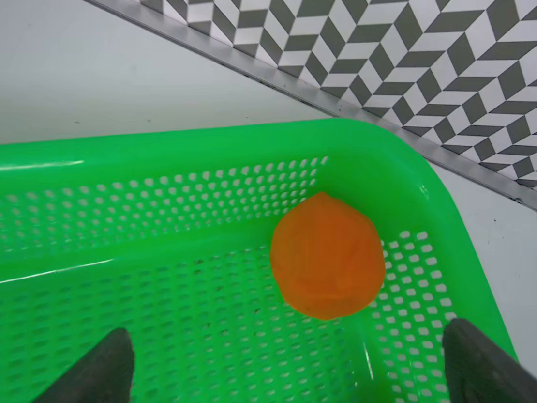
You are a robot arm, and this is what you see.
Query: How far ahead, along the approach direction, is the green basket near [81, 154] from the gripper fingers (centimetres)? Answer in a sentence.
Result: For the fingertips to be even with the green basket near [81, 154], the arm must advance 6.7 centimetres.
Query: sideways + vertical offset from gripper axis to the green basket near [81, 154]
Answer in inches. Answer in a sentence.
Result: Aligning the claw with the green basket near [81, 154] in the gripper frame takes 3.3 inches left and 0.9 inches up.
